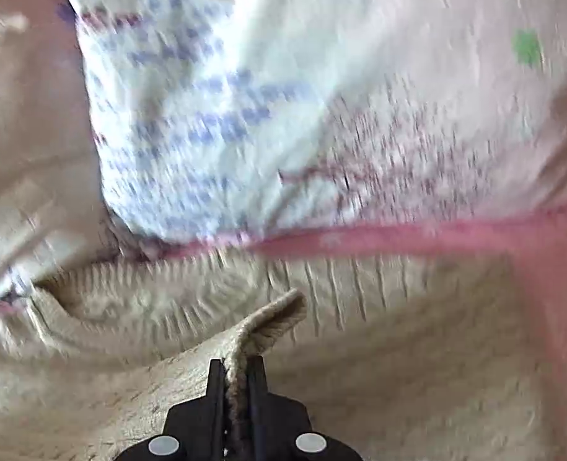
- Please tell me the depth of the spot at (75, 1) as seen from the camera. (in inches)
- 7.9 inches
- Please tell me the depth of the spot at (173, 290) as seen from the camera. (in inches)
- 11.0 inches
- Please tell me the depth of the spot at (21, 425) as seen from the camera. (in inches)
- 7.7 inches
